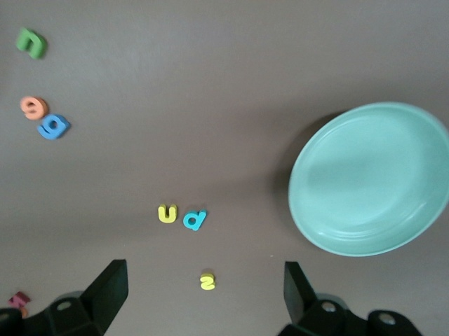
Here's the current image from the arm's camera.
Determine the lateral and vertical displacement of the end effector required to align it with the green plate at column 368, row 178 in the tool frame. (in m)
right: 0.194, up: 0.026
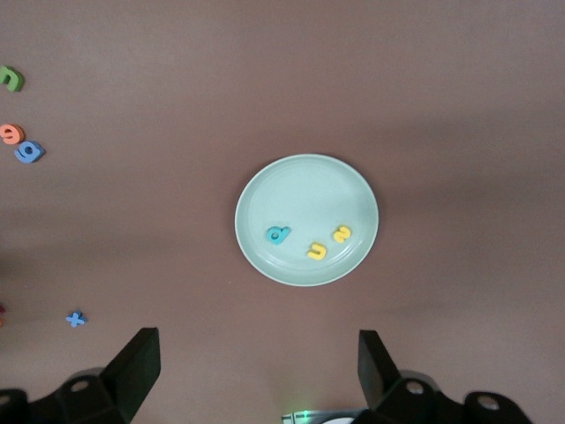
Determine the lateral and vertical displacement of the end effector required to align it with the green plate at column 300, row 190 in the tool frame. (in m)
right: 0.036, up: 0.055
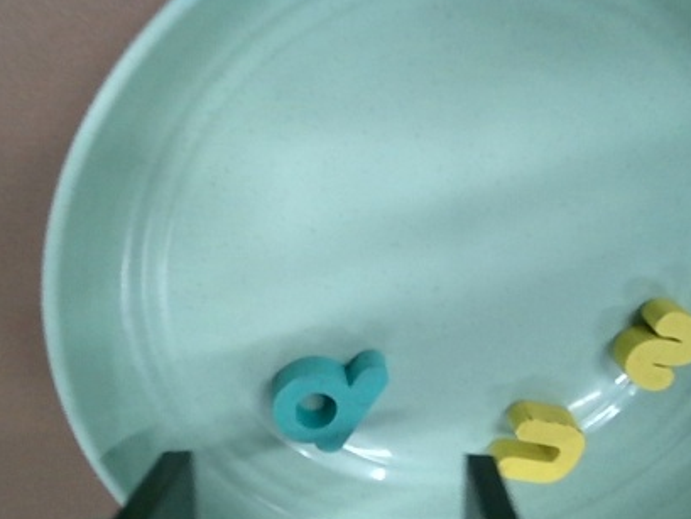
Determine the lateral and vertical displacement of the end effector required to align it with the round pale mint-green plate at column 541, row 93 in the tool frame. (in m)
right: 0.050, up: 0.096
